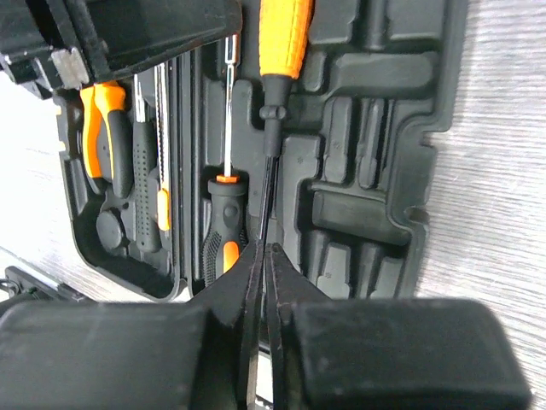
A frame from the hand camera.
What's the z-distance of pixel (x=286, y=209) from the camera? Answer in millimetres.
I'd estimate 191 millimeters.
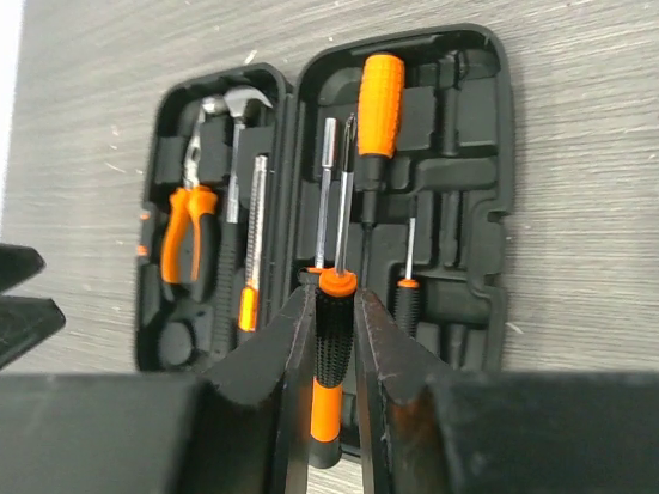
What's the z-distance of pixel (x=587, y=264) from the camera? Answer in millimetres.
I'd estimate 242 millimeters.
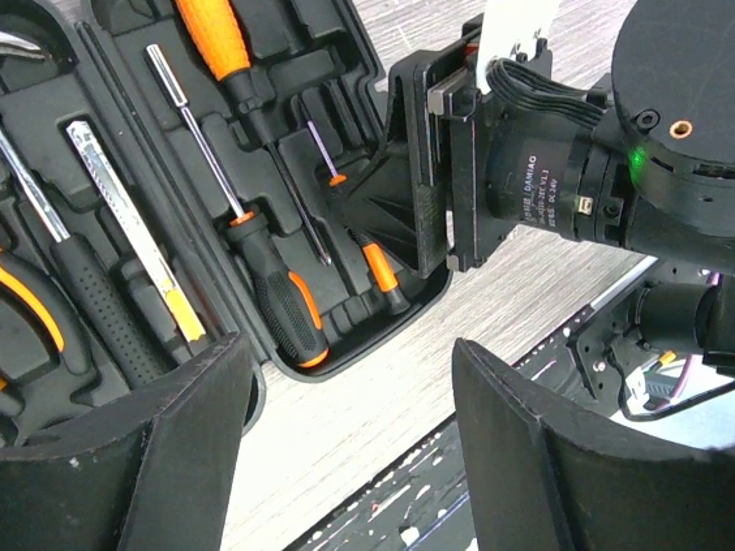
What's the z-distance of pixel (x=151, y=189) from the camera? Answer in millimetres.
I'd estimate 262 millimeters.
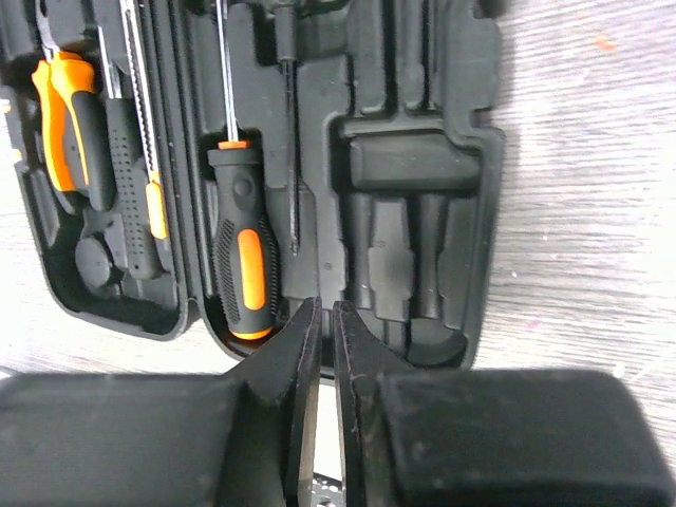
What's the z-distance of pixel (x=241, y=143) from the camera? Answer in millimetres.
I'd estimate 196 millimeters.
